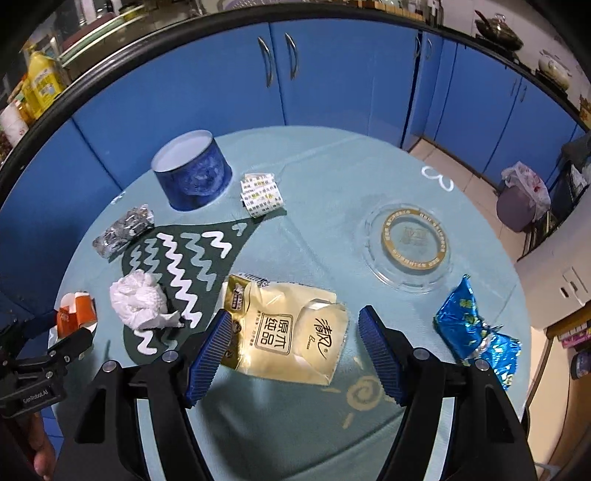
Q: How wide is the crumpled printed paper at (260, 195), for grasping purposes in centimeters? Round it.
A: 3 cm
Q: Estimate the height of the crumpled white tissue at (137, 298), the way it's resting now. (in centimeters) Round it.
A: 3 cm
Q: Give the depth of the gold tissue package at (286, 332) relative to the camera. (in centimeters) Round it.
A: 12 cm
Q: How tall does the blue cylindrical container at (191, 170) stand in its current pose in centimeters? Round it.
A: 5 cm
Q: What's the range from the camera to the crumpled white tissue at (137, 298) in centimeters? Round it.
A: 14 cm
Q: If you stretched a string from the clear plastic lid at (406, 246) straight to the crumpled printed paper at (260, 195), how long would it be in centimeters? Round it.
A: 12 cm
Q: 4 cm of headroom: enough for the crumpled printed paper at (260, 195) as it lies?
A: yes
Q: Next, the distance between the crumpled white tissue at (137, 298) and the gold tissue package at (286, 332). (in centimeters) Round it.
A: 12 cm
